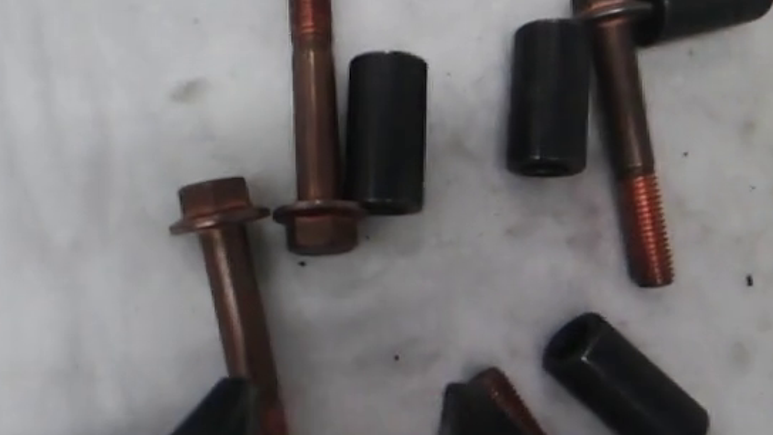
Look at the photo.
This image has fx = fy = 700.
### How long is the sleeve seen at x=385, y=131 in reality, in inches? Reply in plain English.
I'd say 1.4 inches.

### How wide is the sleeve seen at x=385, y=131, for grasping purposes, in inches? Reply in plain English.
0.7 inches or so.

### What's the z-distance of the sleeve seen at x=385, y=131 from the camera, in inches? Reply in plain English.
I'd estimate 6.1 inches.

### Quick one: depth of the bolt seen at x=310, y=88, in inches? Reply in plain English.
6.2 inches, roughly.

